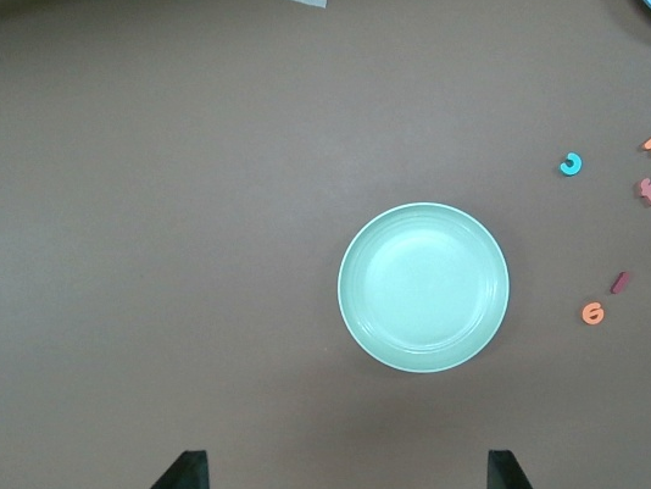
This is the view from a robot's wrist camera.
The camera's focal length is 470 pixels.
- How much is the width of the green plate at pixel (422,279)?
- 19.7 centimetres
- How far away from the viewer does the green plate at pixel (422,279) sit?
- 56.2 centimetres
